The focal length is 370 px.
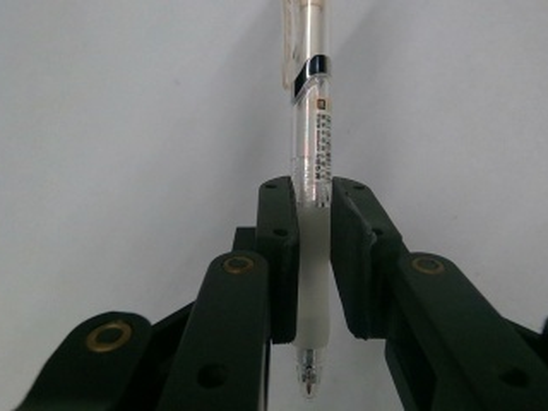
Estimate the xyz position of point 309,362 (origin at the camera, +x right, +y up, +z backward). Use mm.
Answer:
(9, -41, -97)

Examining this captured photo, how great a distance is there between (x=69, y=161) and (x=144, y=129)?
0.039 metres

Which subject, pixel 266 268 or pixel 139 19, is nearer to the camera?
pixel 266 268

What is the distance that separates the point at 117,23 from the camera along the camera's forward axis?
0.571ft

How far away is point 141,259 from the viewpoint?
160 mm

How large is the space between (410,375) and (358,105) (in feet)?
0.365

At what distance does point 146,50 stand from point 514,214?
0.559ft

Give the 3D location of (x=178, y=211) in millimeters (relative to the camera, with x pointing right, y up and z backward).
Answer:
(-40, -3, -159)

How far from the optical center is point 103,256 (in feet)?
0.534

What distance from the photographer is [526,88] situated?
0.142 meters

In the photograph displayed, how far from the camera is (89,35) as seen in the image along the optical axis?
0.176 meters

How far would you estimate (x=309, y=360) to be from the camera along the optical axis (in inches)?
3.81

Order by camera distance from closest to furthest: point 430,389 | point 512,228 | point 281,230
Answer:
point 430,389 < point 281,230 < point 512,228

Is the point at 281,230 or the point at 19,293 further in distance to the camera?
the point at 19,293

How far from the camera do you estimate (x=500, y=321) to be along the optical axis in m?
0.058

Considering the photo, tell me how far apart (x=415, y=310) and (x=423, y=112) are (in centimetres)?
10.6

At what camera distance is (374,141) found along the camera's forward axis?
14.9 cm
